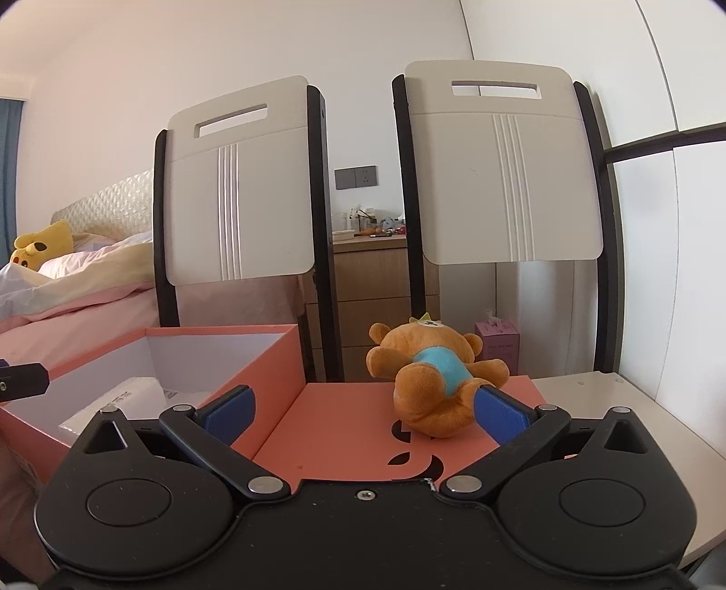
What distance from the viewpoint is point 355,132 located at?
4.067ft

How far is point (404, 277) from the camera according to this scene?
3.091 feet

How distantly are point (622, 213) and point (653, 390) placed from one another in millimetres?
269

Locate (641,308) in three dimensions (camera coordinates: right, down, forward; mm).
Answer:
(396, 6, 373)

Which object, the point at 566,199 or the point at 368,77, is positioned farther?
the point at 368,77

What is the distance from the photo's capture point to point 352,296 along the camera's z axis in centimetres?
96.7

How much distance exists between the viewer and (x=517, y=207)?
0.438 metres

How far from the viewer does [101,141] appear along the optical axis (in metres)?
1.328

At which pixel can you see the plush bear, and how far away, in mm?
[436,386], 273 mm

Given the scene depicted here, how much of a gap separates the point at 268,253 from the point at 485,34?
3.696ft

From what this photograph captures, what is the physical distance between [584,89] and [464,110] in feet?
0.746

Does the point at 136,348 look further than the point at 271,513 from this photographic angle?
Yes

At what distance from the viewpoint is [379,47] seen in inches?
44.73

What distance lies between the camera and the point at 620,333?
0.428 m

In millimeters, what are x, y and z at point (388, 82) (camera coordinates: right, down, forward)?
(82, -915, 1176)

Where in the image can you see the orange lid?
(336,436)

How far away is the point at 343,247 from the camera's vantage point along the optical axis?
3.070ft

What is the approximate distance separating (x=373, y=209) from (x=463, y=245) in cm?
90.9

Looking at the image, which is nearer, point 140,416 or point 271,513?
point 271,513
